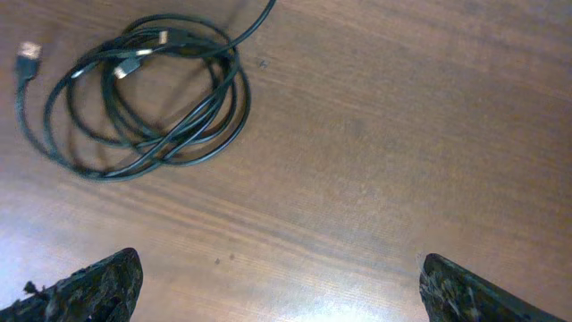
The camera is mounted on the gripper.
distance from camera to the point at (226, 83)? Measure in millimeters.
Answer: 314mm
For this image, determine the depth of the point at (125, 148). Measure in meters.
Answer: 0.307m
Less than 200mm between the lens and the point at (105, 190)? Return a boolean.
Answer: false
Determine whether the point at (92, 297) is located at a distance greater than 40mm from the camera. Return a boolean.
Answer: true
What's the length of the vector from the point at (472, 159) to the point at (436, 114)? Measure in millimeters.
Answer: 69mm
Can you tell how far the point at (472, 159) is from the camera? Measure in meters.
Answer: 0.345m
